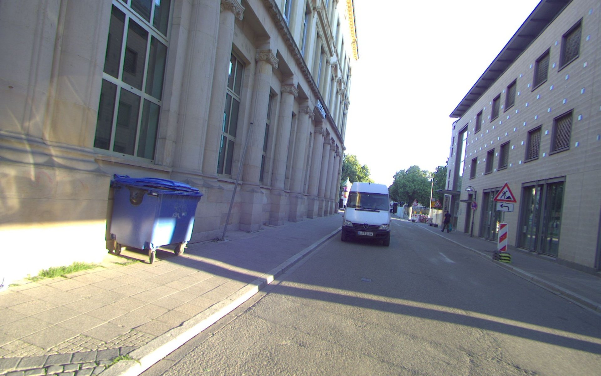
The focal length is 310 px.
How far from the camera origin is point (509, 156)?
1813 cm

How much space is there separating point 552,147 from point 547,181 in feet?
4.72

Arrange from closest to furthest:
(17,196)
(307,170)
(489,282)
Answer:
(17,196) → (489,282) → (307,170)

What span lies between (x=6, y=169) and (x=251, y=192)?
23.4 feet

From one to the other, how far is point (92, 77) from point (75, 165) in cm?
123

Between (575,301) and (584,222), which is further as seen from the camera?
(584,222)

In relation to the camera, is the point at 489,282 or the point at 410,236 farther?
the point at 410,236

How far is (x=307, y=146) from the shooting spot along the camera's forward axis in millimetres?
17193

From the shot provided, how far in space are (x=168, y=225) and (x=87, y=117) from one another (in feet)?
6.41

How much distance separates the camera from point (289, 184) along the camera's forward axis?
53.3ft

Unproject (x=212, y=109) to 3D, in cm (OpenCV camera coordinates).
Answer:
(-220, -206, 763)

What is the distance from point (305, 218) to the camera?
19.6 m

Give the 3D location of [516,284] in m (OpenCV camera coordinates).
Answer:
(5.52, 2.17, 7.94)

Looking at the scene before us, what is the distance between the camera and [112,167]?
17.6 feet

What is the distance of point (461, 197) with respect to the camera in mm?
27366

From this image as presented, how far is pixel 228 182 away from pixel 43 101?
5.86 m

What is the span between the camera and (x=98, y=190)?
4.52 m

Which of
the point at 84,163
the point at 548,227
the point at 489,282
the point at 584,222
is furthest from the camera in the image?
the point at 548,227

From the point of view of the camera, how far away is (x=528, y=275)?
30.5 ft

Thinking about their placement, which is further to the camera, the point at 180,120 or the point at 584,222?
the point at 584,222

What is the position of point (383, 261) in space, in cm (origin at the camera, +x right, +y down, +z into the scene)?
(230, 175, 865)

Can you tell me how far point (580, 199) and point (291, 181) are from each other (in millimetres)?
11909

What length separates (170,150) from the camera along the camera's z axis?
691 cm
